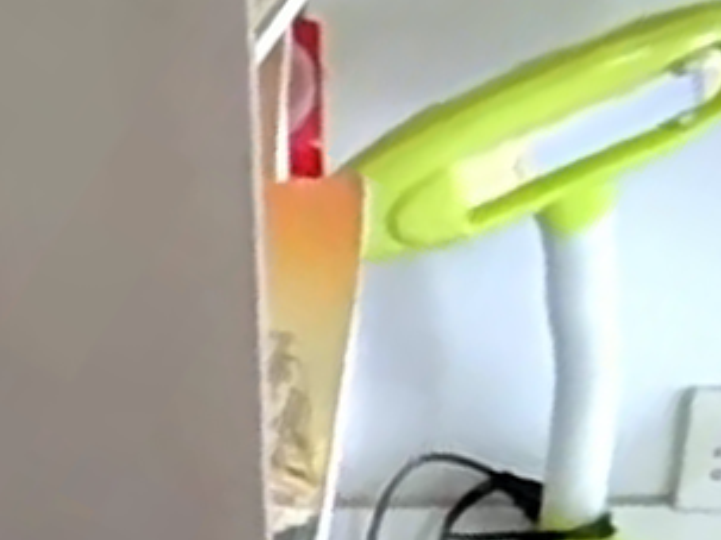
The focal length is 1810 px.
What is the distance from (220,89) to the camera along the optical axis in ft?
1.401

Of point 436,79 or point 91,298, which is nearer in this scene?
point 91,298

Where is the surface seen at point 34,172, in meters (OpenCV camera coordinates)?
(-0.077, -0.023, 0.443)

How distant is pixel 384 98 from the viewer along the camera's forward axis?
92.5 cm

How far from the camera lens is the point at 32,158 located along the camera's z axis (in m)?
0.441

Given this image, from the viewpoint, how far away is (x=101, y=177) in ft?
1.450

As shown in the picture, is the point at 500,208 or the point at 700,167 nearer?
the point at 500,208

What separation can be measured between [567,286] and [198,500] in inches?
19.45

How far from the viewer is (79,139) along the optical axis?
435 millimetres

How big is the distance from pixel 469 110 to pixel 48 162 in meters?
0.360

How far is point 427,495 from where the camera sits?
105.2 cm

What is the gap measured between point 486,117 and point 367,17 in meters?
0.124

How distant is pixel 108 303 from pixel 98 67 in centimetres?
6.9

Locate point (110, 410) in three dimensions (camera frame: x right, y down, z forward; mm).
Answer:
(-65, 37, 485)

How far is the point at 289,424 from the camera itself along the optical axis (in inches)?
23.72

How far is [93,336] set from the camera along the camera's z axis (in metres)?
0.473

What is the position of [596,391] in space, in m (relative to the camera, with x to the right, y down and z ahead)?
(0.132, 0.068, 1.010)

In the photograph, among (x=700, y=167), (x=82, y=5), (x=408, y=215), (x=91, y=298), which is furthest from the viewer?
(x=700, y=167)

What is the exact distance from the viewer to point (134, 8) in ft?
1.362

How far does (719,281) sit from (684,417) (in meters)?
0.101

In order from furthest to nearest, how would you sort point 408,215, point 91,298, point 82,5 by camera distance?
point 408,215 → point 91,298 → point 82,5

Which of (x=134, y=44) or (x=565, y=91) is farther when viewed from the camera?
(x=565, y=91)

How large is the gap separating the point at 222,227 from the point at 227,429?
0.065m
